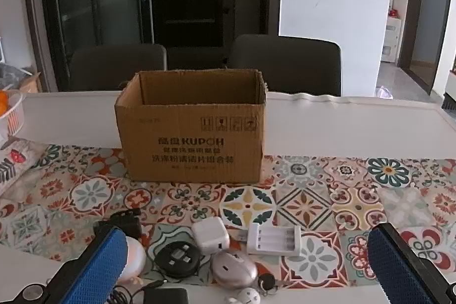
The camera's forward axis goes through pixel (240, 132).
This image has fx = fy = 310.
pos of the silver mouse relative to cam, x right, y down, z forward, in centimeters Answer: (-1.4, 15.3, 34.5)
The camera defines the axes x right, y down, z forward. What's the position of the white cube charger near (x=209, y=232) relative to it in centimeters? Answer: (-4.8, 12.2, 39.3)
